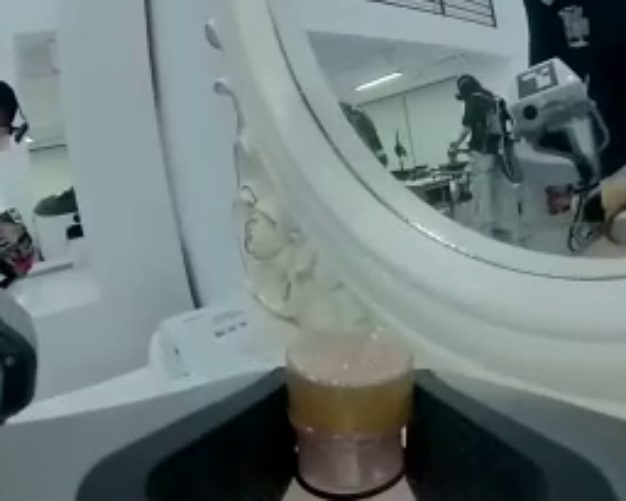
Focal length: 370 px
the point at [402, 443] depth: 0.095 meters
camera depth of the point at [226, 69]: 0.326 meters
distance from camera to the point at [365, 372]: 0.086 meters
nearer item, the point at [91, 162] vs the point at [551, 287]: the point at [551, 287]
